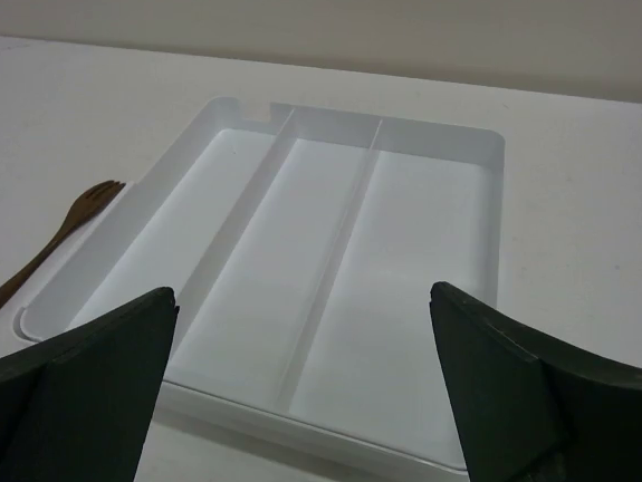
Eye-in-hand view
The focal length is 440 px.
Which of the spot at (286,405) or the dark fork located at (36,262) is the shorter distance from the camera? The spot at (286,405)
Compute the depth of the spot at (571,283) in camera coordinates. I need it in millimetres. 294 mm
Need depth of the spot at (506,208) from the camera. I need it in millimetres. 344 mm
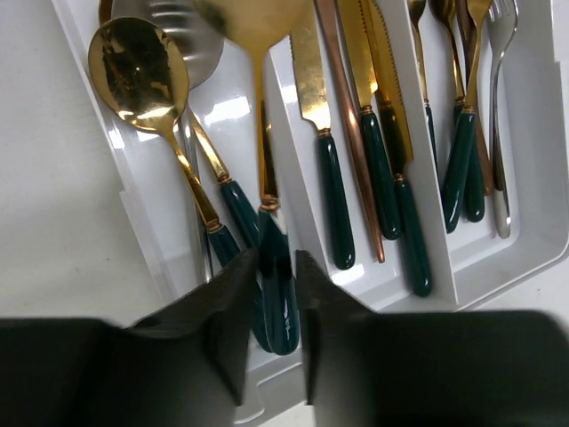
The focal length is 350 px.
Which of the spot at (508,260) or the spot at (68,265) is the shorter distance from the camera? The spot at (68,265)
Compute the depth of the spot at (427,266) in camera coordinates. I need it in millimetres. 231 mm
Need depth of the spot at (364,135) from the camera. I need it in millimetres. 210 mm
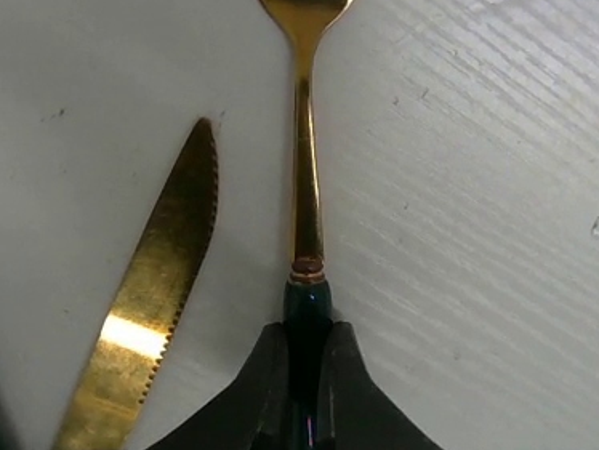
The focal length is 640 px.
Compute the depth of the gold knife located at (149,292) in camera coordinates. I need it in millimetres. 148 mm
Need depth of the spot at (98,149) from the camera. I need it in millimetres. 141 mm
